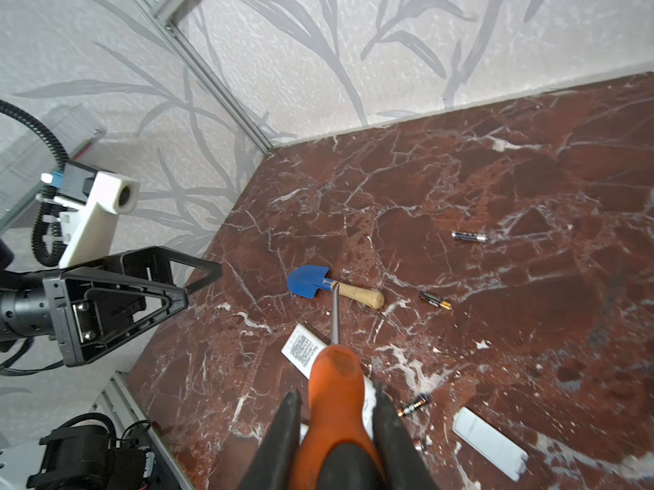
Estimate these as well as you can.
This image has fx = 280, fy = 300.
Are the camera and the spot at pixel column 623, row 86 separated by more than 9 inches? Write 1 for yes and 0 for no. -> 1
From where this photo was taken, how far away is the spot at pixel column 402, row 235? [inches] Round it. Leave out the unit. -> 17
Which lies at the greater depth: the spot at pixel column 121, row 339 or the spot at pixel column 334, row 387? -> spot at pixel column 121, row 339
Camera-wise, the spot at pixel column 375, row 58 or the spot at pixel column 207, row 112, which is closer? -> spot at pixel column 375, row 58
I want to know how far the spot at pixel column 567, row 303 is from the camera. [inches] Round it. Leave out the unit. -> 11
